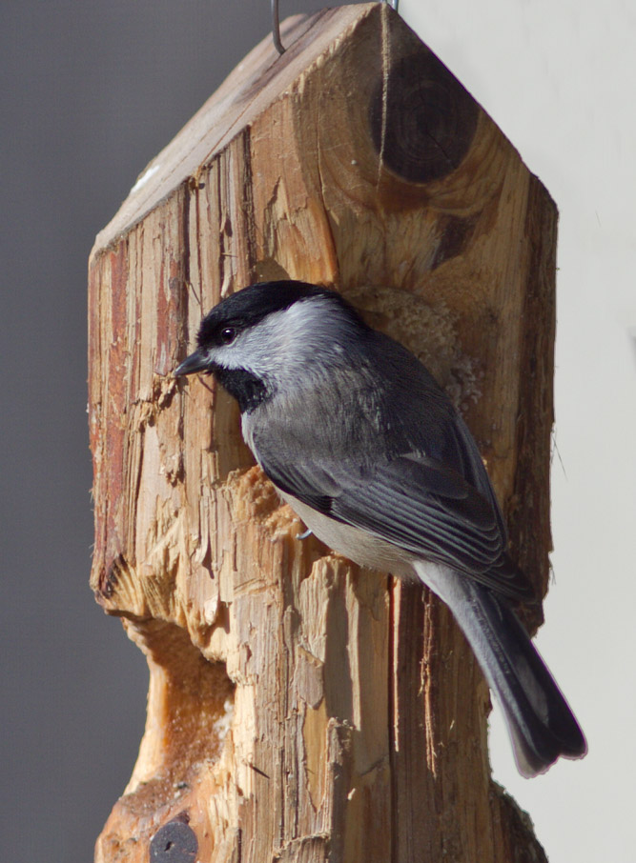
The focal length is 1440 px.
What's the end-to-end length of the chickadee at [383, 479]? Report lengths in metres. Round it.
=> 0.12 metres
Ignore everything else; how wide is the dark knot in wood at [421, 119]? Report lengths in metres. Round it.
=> 0.02 metres
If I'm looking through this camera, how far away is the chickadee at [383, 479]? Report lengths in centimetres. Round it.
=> 30 centimetres
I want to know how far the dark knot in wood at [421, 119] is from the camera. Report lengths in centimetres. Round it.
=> 30 centimetres
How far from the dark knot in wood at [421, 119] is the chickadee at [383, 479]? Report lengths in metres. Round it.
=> 0.08 metres
